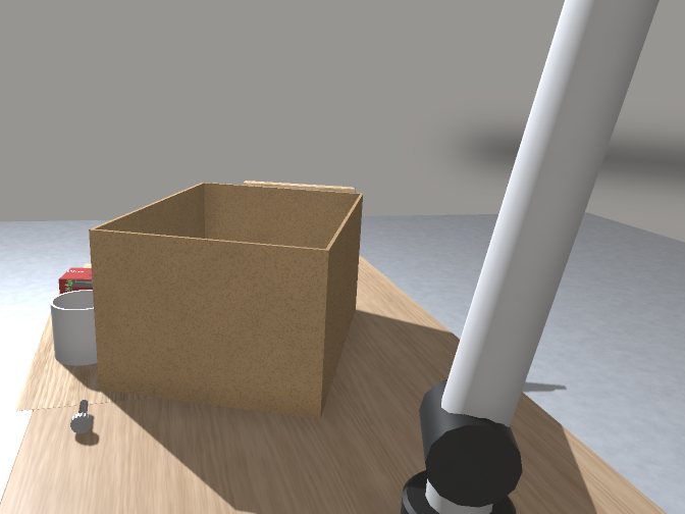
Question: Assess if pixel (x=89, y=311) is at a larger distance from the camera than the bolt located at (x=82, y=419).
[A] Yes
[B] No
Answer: [A] Yes

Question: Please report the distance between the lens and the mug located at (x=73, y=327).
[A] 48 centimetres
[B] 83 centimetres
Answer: [B] 83 centimetres

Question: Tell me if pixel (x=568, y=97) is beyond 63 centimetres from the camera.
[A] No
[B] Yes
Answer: [A] No

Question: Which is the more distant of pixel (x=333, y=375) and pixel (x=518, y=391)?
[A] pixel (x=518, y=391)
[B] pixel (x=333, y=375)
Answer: [B] pixel (x=333, y=375)

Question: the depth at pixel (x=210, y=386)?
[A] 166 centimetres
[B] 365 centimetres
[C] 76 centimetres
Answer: [C] 76 centimetres

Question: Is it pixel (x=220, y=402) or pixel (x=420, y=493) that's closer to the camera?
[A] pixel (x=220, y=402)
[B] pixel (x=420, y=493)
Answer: [B] pixel (x=420, y=493)

